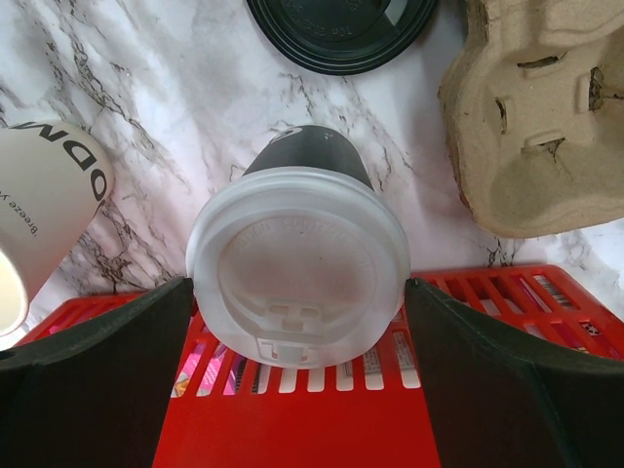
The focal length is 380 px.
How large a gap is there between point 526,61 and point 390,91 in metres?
0.068

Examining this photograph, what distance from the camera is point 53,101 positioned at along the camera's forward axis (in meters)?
0.228

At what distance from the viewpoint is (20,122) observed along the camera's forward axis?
0.236 meters

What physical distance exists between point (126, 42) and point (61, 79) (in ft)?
0.158

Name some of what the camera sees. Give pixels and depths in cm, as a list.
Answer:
- red basket (292,430): 17.5 cm
- cream paper cup (44,189): 18.5 cm
- takeout coffee (296,263): 14.7 cm

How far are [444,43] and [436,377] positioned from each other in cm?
17.2

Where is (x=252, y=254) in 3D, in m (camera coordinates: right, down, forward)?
(-0.024, 0.006, 0.147)

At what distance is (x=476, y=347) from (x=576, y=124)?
0.176 metres

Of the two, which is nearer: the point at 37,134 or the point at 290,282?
the point at 290,282

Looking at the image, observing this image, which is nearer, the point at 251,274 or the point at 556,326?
the point at 251,274

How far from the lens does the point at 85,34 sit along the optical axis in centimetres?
20.7

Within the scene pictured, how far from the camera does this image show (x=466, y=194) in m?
0.180

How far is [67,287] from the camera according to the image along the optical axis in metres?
0.314

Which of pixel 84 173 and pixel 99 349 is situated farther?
pixel 84 173

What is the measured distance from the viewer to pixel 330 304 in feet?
0.513

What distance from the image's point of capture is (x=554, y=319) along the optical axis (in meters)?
0.214

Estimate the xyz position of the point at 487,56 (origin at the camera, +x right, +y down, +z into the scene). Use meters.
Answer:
(0.068, -0.071, 0.147)

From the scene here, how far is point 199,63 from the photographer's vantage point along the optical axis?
0.212 metres
